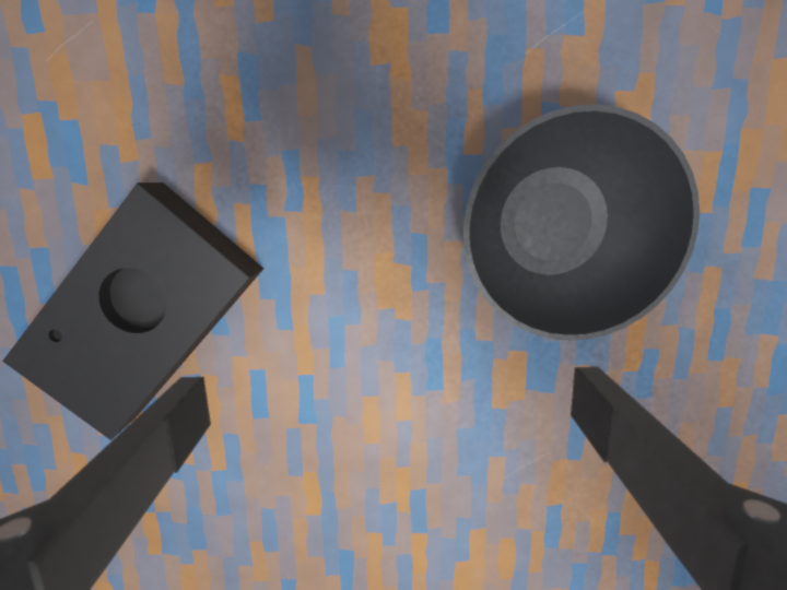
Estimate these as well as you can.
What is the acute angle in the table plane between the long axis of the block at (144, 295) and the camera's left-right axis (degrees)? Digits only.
48

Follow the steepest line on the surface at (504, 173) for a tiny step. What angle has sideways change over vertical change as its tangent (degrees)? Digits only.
38

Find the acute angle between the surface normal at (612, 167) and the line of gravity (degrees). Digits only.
49

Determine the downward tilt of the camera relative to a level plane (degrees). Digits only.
76

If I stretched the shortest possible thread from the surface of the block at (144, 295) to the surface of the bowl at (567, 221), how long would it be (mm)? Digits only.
118

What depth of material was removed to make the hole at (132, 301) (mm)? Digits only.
11

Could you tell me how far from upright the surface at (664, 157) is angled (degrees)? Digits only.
13

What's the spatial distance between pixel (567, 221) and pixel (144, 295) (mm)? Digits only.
250

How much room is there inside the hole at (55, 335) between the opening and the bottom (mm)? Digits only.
3

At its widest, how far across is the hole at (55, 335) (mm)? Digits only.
8

